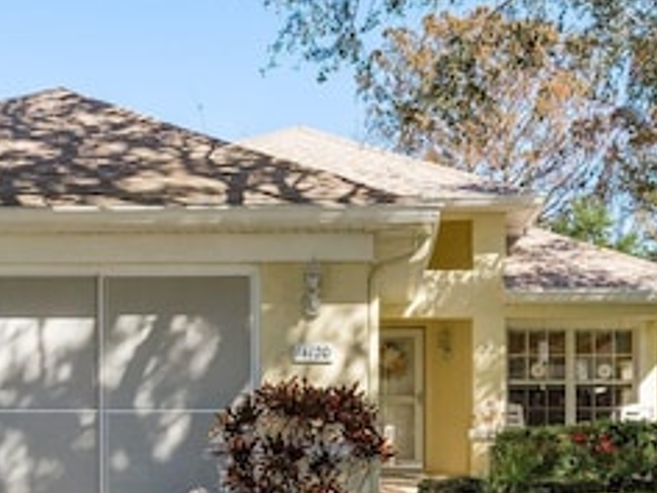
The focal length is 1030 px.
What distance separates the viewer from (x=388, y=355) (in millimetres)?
17632

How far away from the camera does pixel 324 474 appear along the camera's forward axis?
8823 millimetres

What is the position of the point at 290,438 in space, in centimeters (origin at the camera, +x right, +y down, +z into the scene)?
(-33, 169, 888)

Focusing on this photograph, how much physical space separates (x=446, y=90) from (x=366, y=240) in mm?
1656

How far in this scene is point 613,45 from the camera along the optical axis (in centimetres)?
1113

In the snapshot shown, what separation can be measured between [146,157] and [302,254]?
2226mm

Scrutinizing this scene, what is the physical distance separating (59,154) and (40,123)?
130 cm

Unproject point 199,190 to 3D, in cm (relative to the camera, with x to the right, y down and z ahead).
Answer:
(-121, -50, 961)

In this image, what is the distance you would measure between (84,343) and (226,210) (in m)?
1.91

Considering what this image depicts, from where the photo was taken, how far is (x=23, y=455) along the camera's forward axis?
9349 millimetres

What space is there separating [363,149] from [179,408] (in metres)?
9.80

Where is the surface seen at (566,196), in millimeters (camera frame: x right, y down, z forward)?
(6610, -1316, 29794)

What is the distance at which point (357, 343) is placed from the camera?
9417mm

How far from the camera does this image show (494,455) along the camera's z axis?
1467 cm

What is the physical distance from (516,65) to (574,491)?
645cm

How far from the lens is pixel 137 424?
30.9ft

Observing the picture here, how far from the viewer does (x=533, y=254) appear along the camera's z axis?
58.9 ft

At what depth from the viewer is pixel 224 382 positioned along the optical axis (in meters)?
9.52
